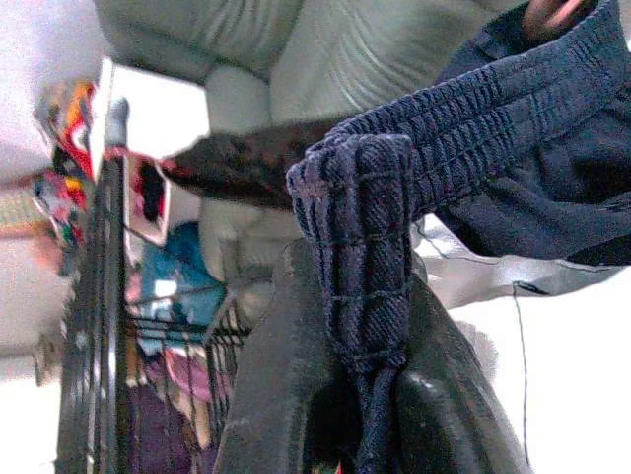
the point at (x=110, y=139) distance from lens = 498 millimetres
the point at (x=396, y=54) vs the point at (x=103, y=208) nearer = The point at (x=103, y=208)
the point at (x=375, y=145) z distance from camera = 59 millimetres
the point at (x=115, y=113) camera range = 517 millimetres
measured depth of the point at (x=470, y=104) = 110 millimetres
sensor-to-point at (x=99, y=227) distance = 412 millimetres
